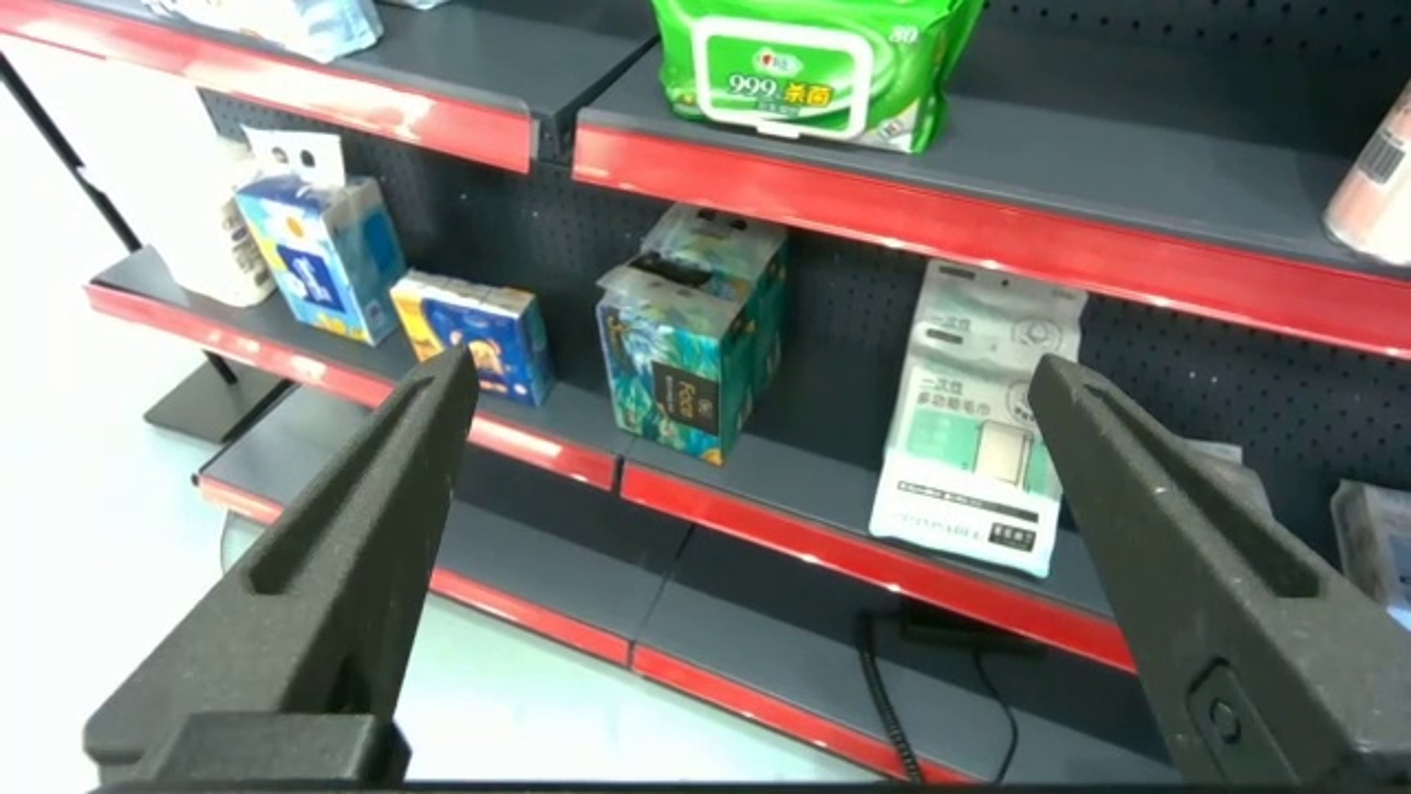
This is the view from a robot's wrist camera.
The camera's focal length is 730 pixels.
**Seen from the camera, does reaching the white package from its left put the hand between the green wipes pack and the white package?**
yes

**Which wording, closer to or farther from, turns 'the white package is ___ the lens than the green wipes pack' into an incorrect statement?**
closer to

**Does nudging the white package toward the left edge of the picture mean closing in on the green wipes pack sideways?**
yes

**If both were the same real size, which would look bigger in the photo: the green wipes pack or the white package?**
the green wipes pack

